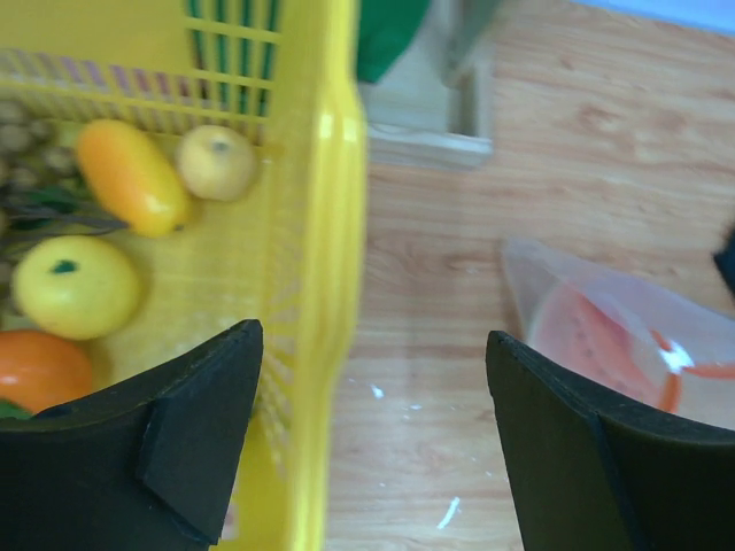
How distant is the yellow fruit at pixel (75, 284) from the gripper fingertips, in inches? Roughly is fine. About 11in.
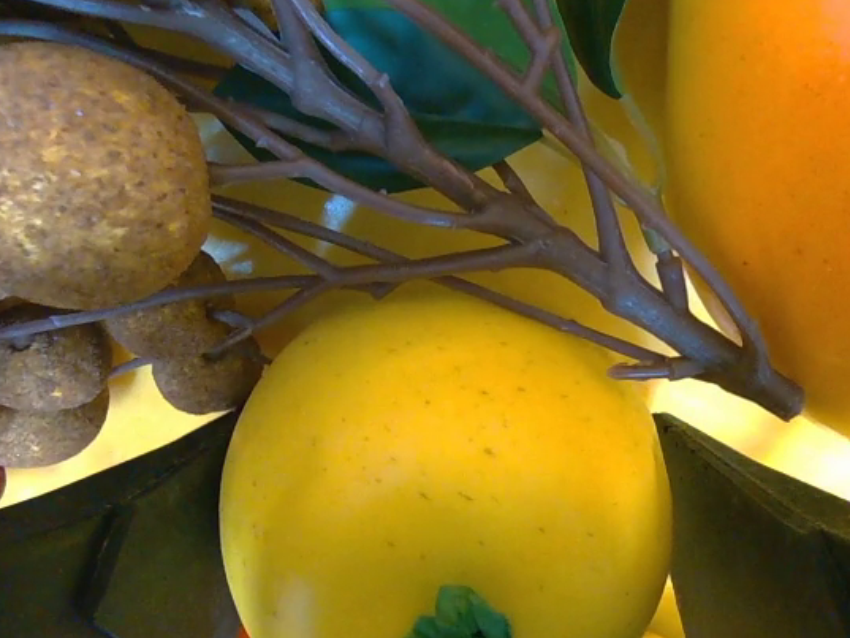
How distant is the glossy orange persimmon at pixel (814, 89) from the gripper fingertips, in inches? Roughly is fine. About 4in.
